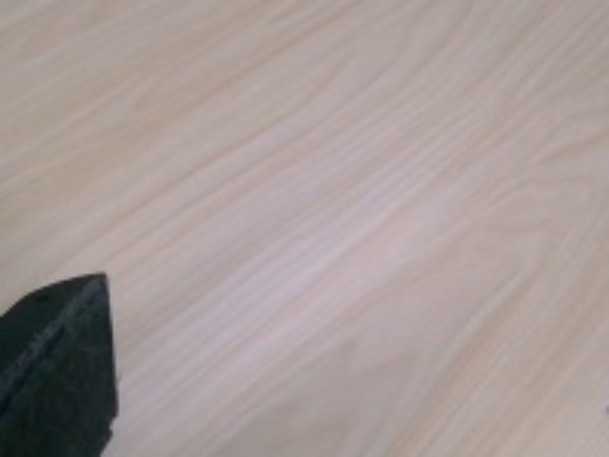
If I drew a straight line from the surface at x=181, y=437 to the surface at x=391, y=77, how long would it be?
approximately 220 mm
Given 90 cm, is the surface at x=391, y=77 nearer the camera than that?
yes
